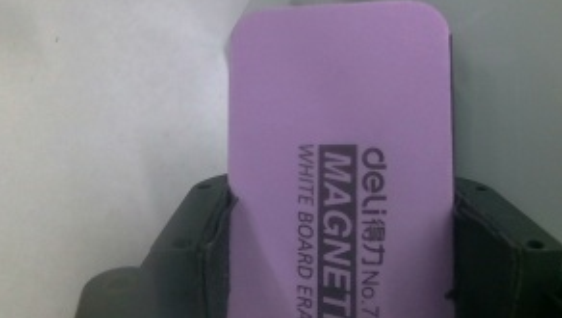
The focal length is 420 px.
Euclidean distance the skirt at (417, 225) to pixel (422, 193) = skirt not visible
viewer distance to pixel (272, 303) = 0.081 m
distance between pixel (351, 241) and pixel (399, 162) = 0.018 m
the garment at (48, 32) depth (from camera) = garment not visible
